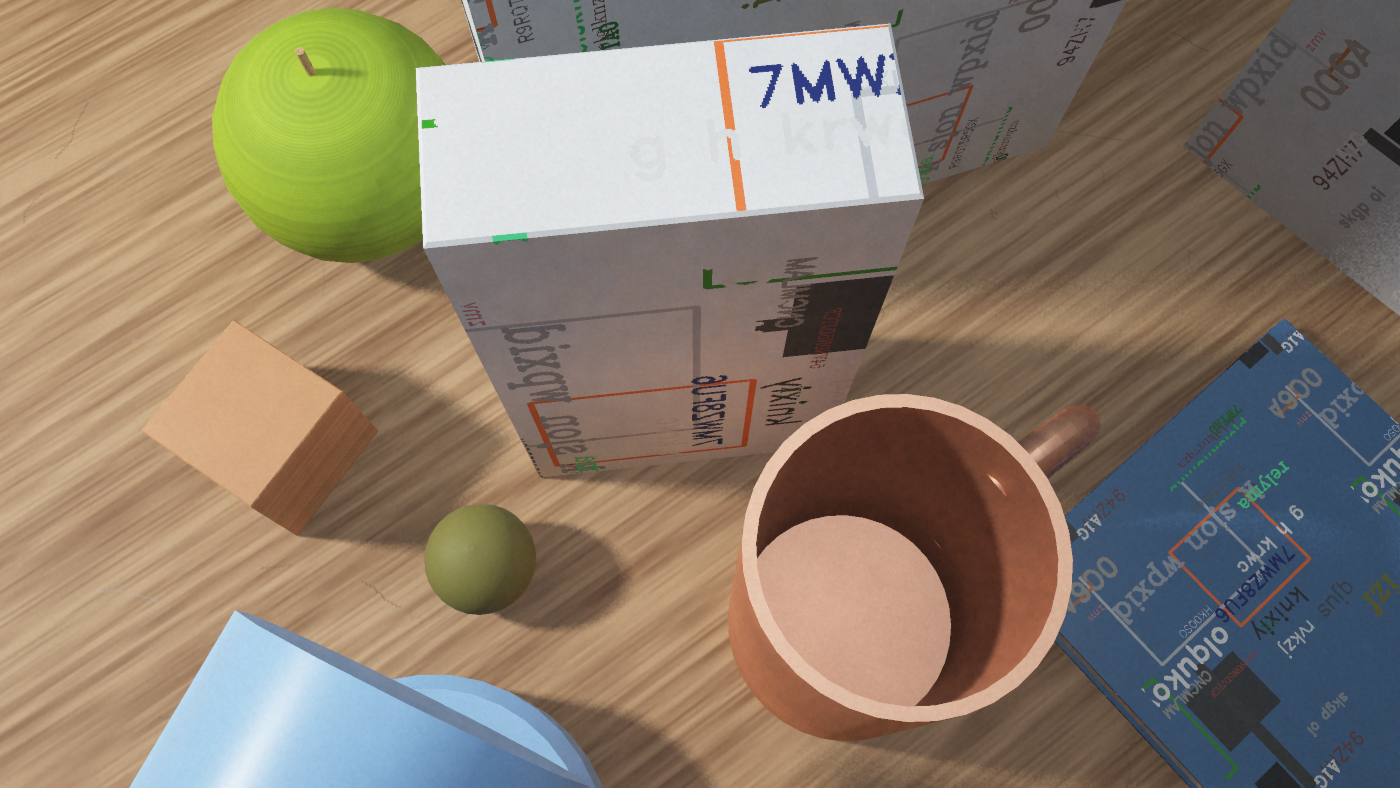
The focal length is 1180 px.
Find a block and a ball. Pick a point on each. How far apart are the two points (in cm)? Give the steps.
Block: at (262, 427), depth ≈ 33.1 cm
Ball: at (480, 559), depth ≈ 32.8 cm
Gap in the image plane ≈ 7.2 cm
Depth gap = 33.1 - 32.8 = 0.3 cm
Total distance = √(gap in the image plane² + depth gap²) = √(7.2² + 0.3²) = 7.2 cm
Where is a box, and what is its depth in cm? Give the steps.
Pixel: (669, 235)
Edges: (438, 276), (910, 232)
Span in pixels = √((910 - 438)² + (276 - 232)²) = 474 px
True span ≈ 9.0 cm
Distance from the camera = focal length · true span / span in pixels = 1180 · 9.0 / 474 = 22.4 cm
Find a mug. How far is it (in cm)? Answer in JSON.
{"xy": [902, 565], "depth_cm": 35.5}
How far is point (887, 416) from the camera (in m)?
0.26
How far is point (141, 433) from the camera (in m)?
0.37
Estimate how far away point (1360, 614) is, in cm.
34.5
